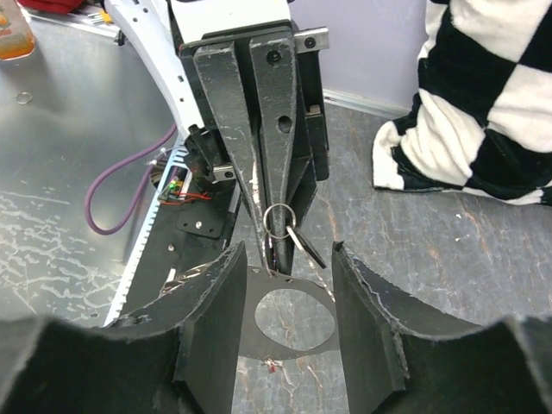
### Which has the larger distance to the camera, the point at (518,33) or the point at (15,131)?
The point at (15,131)

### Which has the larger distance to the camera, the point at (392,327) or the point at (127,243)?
The point at (127,243)

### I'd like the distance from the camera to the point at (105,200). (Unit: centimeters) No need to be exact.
58 cm

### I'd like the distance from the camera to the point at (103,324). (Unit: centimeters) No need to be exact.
51 cm

